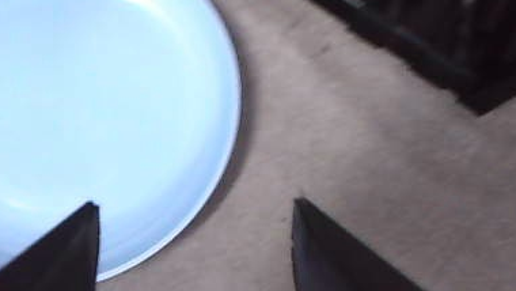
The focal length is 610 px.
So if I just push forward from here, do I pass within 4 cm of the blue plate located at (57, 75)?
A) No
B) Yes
A
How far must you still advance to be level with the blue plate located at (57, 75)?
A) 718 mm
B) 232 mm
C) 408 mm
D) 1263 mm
B
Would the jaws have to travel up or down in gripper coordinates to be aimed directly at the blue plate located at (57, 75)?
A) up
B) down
B
